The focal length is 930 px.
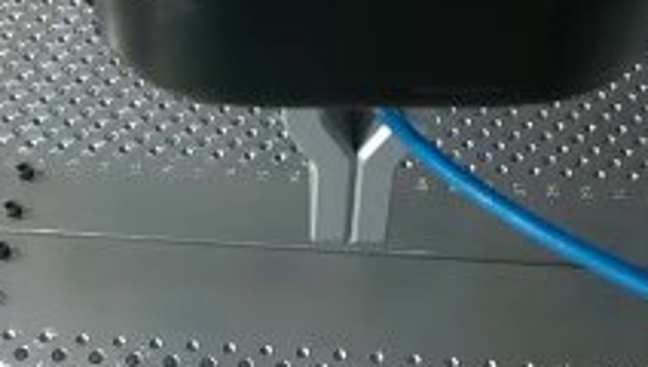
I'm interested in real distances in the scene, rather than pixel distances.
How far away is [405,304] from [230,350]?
101 millimetres

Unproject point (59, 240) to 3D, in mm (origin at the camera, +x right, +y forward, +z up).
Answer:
(-155, 536, -33)

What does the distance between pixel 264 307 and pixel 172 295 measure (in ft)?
0.171

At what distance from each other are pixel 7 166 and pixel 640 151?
1.314ft

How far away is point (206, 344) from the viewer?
49.8 cm

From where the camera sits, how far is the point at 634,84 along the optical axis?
0.648 metres

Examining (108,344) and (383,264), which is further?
(383,264)

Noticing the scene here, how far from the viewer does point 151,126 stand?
1.965ft

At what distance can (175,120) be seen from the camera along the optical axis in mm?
605

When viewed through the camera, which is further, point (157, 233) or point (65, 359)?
point (157, 233)

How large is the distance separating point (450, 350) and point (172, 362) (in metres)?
0.149

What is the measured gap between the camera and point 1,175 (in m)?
0.565

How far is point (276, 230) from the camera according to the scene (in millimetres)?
549

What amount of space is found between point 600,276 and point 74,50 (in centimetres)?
37.6

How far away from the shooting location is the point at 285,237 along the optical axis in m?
0.548

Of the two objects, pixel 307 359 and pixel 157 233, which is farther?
pixel 157 233

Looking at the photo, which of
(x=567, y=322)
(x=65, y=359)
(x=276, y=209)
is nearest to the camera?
(x=65, y=359)

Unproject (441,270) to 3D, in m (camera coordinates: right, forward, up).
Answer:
(0.068, 0.538, -0.050)

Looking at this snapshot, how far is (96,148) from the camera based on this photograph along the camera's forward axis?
585mm

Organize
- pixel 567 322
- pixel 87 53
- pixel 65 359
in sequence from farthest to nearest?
pixel 87 53 > pixel 567 322 > pixel 65 359

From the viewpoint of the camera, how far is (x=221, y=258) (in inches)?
21.03

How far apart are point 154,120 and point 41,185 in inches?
3.35

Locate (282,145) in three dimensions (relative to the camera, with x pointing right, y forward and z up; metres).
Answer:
(-0.027, 0.594, 0.025)
